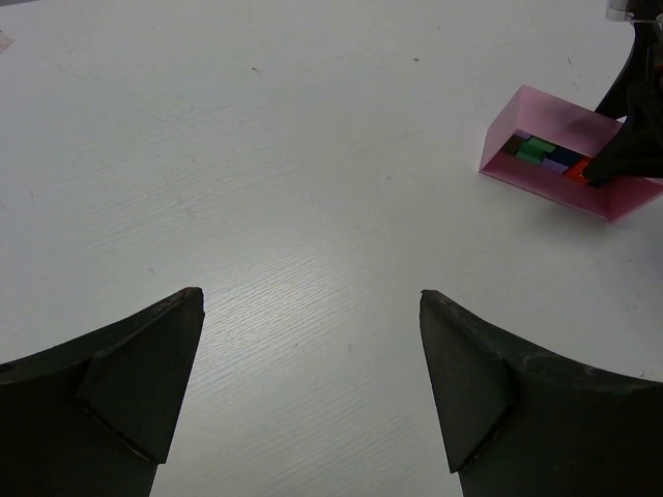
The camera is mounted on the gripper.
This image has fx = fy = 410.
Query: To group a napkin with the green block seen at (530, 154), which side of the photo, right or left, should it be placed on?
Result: right
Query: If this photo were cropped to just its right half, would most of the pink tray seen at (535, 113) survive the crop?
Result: yes
